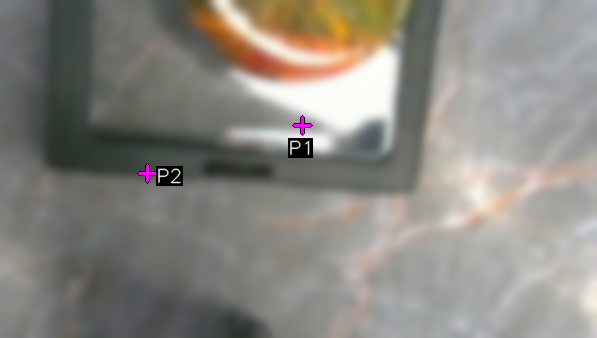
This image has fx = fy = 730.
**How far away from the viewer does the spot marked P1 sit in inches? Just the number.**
6

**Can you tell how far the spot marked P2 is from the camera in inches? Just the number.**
5

